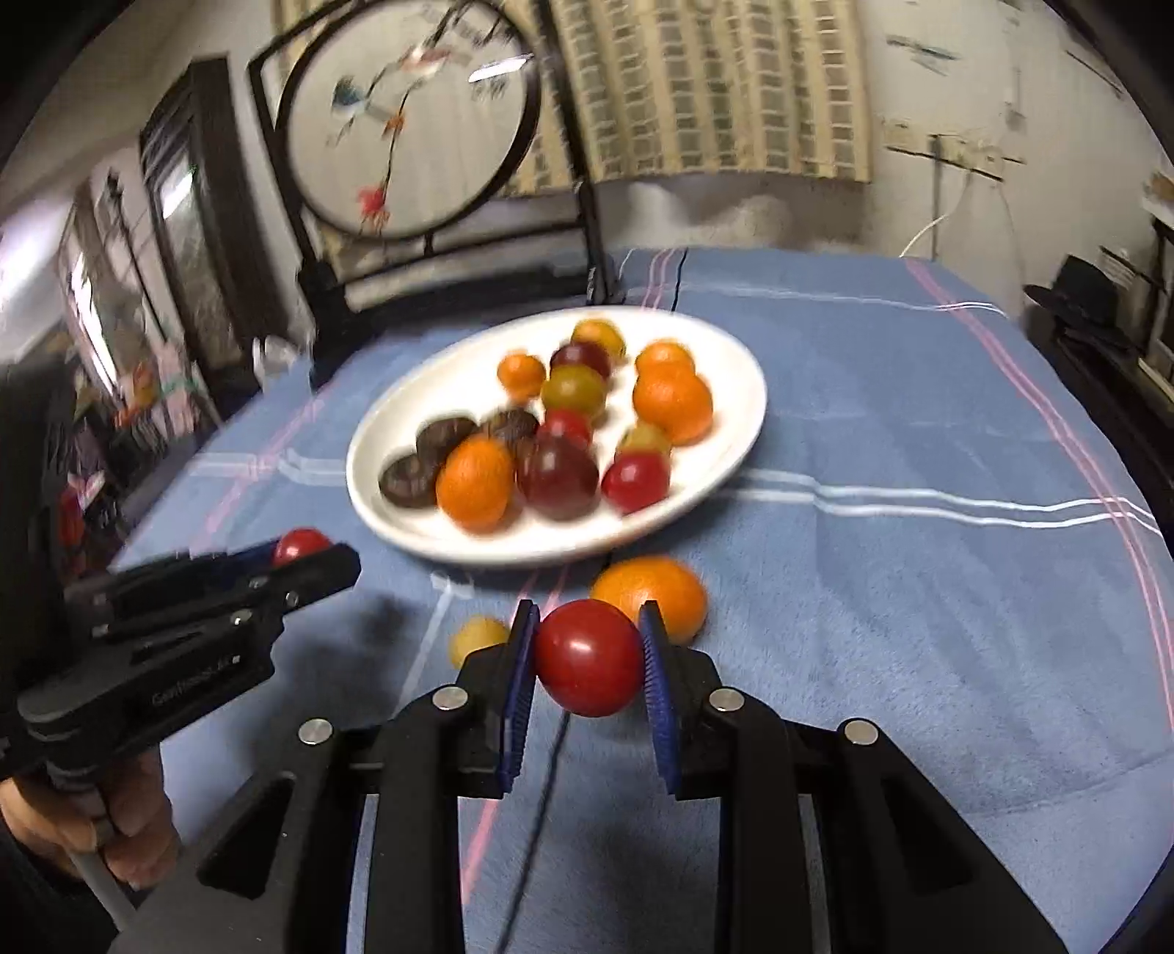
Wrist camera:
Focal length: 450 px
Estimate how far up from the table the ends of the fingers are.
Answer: about 47 mm
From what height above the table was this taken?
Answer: about 161 mm
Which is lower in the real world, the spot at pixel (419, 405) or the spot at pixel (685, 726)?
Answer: the spot at pixel (419, 405)
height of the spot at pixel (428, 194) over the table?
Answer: about 162 mm
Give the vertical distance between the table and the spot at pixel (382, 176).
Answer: about 200 mm
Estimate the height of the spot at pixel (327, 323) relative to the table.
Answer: about 60 mm
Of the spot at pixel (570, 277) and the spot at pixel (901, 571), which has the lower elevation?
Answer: the spot at pixel (901, 571)
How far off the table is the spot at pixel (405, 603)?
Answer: about 0 mm
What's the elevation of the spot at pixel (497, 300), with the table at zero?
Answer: about 33 mm
